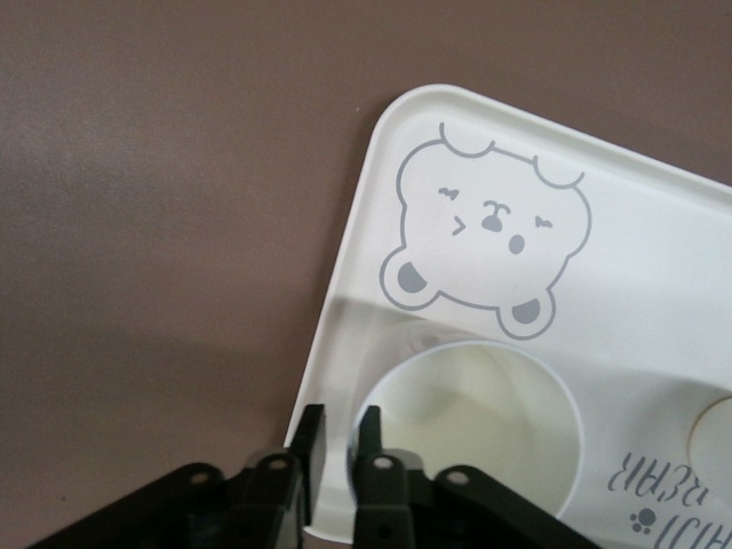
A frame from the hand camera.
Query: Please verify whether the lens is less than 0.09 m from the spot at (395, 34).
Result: no
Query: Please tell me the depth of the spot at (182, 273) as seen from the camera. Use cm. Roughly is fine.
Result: Roughly 20 cm from the viewpoint.
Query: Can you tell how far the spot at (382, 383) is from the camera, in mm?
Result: That's 146 mm.
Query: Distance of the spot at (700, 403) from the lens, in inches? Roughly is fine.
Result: Close to 10 in.
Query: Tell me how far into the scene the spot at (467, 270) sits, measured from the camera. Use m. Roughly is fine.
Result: Close to 0.22 m.
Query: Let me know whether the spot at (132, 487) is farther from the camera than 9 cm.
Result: yes
